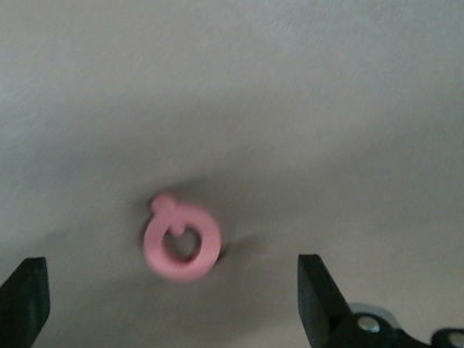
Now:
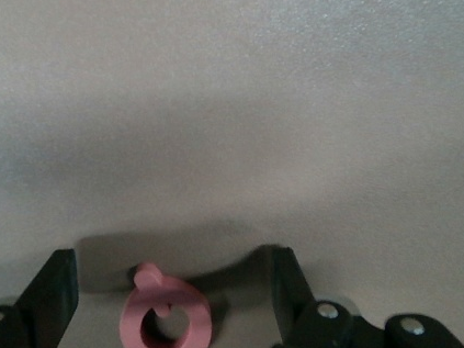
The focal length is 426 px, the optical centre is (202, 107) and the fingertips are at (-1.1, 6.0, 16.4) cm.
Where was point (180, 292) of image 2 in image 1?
[193, 214]
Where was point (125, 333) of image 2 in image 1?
[148, 249]
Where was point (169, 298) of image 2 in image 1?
[184, 219]
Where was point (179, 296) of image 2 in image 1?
[192, 216]
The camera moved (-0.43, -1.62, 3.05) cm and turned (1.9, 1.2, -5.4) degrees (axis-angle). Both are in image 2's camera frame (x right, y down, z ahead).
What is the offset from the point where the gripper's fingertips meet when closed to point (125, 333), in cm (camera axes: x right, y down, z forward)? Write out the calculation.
Same point in image 1: (148, 249)
Lens distortion: small
With the camera's turn undone = (148, 249) rotated by (-1.9, -1.2, 5.4) degrees = (124, 259)
Shift in y = 259 - 333 = -74 px
Pixels from centre = 259 - 107 = 152 px
Depth = (focal length * move down - pixels from centre * move ahead) / shift = (426 * (-1.62) - 152 * 3.05) / (-74) = (-690.12 - 463.6) / (-74) = -1153.72 / (-74) = 15.6 cm
Right of the camera = (x - centre x) * depth / focal length = (125 - 202) * 15.6 / 426 = -2.8 cm
Down from the camera = (y - centre y) * depth / focal length = (333 - 107) * 15.6 / 426 = 8.3 cm
Offset = (right, down, depth) - fingertips = (-2.8, 8.3, 15.6) - (-1.1, 6.0, 16.4) = (-1.7, 2.3, -0.8) cm
Between the fingers? no
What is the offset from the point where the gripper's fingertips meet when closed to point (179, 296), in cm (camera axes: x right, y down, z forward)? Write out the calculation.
Same point in image 1: (192, 216)
Lens distortion: small
With the camera's turn undone = (192, 216) rotated by (-1.9, -1.2, 5.4) degrees = (172, 229)
Shift in y = 229 - 296 = -67 px
Pixels from centre = 229 - 107 = 122 px
Depth = (focal length * move down - pixels from centre * move ahead) / shift = (426 * (-1.62) - 122 * 3.05) / (-67) = (-690.12 - 372.1) / (-67) = -1062.22 / (-67) = 15.9 cm
Right of the camera = (x - centre x) * depth / focal length = (179 - 202) * 15.9 / 426 = -0.9 cm
Down from the camera = (y - centre y) * depth / focal length = (296 - 107) * 15.9 / 426 = 7.1 cm
Offset = (right, down, depth) - fingertips = (-0.9, 7.1, 15.9) - (-1.1, 6.0, 16.4) = (0.2, 1.1, -0.5) cm
Between the fingers? maybe
